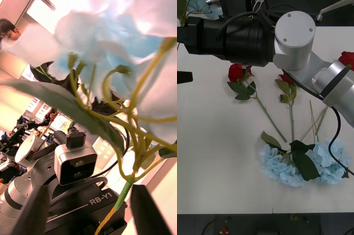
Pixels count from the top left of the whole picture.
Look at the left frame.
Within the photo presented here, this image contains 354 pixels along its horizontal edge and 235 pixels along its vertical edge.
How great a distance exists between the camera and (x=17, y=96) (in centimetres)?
410.3

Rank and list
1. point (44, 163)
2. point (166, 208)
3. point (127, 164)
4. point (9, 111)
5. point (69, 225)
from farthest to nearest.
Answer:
point (9, 111) > point (127, 164) > point (166, 208) > point (44, 163) > point (69, 225)

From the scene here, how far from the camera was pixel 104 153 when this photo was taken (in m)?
0.67

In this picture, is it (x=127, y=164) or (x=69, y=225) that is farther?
(x=127, y=164)

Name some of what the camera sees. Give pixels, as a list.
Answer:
- pale-blue flower (110, 44)

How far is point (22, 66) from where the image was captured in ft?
13.06

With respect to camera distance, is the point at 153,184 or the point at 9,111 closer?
the point at 153,184

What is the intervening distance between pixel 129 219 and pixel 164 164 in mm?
198

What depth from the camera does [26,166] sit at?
0.935 ft

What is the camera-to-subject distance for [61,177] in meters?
0.16

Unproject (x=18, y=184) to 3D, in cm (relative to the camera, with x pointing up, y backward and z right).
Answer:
(-15.4, -33.2, -15.8)

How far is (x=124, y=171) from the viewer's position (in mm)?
554

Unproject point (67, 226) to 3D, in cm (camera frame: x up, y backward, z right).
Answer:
(-11.2, -14.7, -1.9)

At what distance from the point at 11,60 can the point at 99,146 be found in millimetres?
4282

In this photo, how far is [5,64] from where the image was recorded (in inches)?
156.02

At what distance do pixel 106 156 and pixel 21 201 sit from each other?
42.0 centimetres

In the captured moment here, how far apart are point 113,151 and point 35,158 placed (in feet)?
1.51

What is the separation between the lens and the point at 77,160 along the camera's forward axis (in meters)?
0.16
